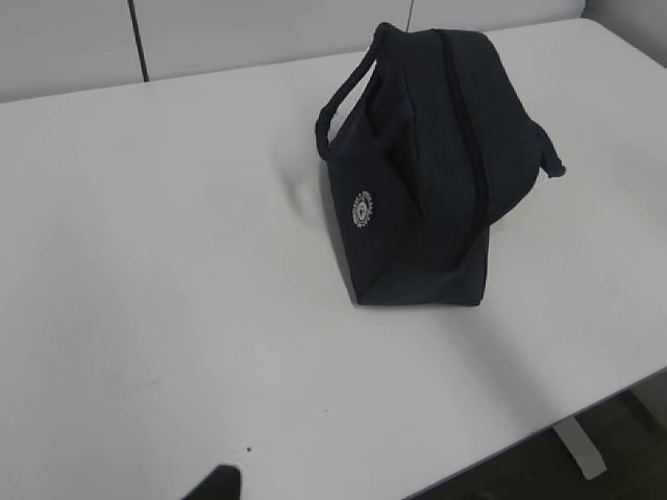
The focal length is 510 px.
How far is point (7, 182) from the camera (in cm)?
50.5
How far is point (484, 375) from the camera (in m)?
0.41
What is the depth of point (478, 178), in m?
0.37
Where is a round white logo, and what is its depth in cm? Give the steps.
Pixel: (363, 208)
Edges: (362, 192), (362, 227)
Apparent size = 227 - 192 = 35 px
True size: about 3.1 cm
Distance = focal length * true size / apparent size = 510 * 3.1 / 35 = 45.2 cm
